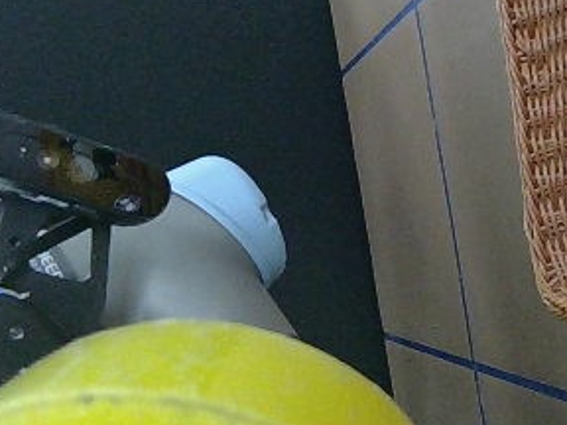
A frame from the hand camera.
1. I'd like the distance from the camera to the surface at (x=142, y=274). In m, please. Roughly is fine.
0.42 m
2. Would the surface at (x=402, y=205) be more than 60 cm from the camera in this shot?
yes
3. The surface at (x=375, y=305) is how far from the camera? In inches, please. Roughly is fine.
54 in
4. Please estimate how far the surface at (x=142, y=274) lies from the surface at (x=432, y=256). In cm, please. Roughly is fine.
68 cm
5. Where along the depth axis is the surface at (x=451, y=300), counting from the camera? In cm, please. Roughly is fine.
101 cm
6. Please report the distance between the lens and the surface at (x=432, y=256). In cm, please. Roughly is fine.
106 cm
